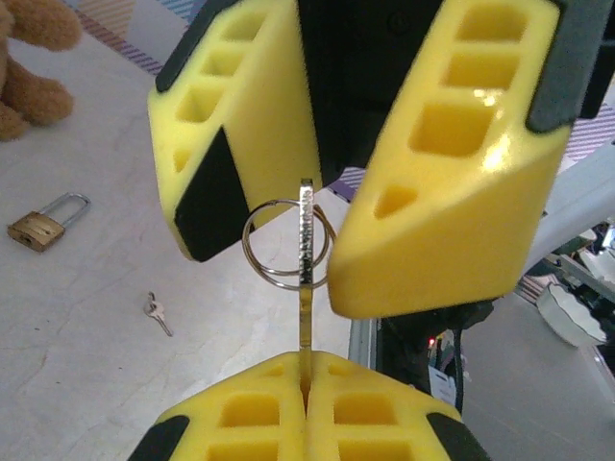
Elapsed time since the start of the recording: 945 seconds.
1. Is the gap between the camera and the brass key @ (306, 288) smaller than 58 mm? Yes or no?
no
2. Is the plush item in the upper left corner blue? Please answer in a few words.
No, it is brown.
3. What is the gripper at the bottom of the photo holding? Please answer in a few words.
A thin metal key with a ring
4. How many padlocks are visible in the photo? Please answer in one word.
One
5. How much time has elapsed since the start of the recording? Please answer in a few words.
945 seconds
